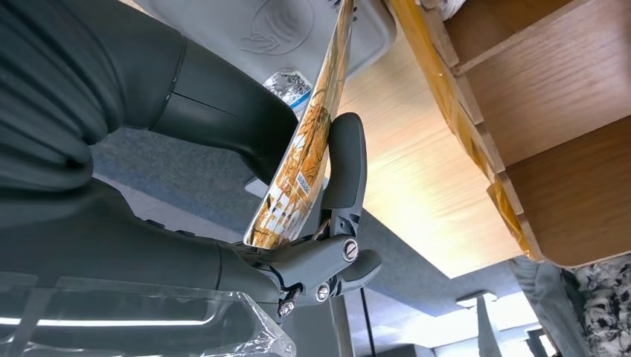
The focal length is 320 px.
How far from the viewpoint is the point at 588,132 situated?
17.4cm

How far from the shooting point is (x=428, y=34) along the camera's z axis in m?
0.116

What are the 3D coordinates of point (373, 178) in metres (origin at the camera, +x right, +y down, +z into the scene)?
(0.059, -0.004, 0.320)

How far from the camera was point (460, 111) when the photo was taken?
5.16 inches

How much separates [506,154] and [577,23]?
69 millimetres

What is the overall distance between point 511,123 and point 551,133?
24 millimetres

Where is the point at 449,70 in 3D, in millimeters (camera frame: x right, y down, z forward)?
(50, -42, 119)

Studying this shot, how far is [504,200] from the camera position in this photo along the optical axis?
146 mm

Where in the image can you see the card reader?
[283, 29]

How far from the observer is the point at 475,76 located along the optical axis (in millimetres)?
160

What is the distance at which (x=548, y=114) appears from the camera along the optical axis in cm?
16.9

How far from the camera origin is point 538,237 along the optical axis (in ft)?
0.528

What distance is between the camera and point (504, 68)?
157mm

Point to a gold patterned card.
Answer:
[305,148]
